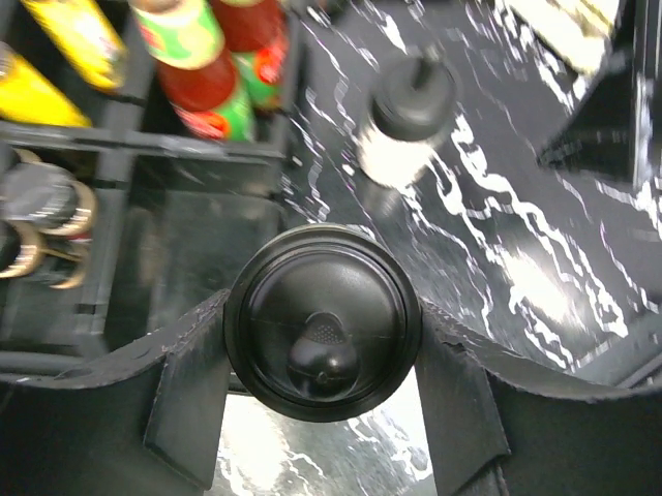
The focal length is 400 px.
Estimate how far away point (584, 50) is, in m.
0.386
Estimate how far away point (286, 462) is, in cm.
32.5
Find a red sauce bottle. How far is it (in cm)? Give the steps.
Location: (199, 76)
Endpoints: (161, 81), (230, 54)
Apparent size = sqrt((230 - 161)^2 + (81 - 54)^2) = 74 px
True size ≈ 4.9 cm
Depth = focal length * true size / apparent size = 400 * 4.9 / 74 = 26.5 cm
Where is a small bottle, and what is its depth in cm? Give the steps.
Location: (31, 100)
Endpoints: (12, 120), (47, 81)
Apparent size = sqrt((47 - 12)^2 + (120 - 81)^2) = 52 px
True size ≈ 3.9 cm
Depth = focal length * true size / apparent size = 400 * 3.9 / 52 = 30.0 cm
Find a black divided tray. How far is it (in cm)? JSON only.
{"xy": [176, 233], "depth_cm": 35.8}
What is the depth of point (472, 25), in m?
0.410
